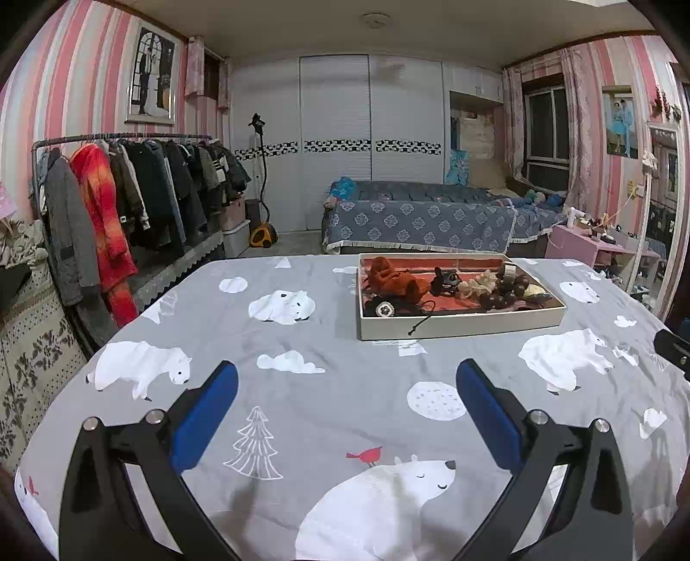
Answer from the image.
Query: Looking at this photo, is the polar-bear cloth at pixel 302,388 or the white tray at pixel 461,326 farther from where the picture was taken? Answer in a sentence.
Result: Between the polar-bear cloth at pixel 302,388 and the white tray at pixel 461,326, the greater distance from the camera belongs to the white tray.
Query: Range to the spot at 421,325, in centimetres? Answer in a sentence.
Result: Relative to the camera, the spot at 421,325 sits at a depth of 32.4 cm.
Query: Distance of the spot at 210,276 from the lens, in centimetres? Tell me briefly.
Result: The spot at 210,276 sits 51.5 cm from the camera.
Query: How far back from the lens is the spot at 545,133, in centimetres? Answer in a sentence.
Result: In this image, the depth of the spot at 545,133 is roughly 224.1 cm.
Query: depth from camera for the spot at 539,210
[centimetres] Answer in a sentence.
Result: Relative to the camera, the spot at 539,210 sits at a depth of 155.4 cm.
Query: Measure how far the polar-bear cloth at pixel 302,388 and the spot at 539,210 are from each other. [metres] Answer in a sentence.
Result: The real-world distance between the polar-bear cloth at pixel 302,388 and the spot at 539,210 is approximately 2.090 m.
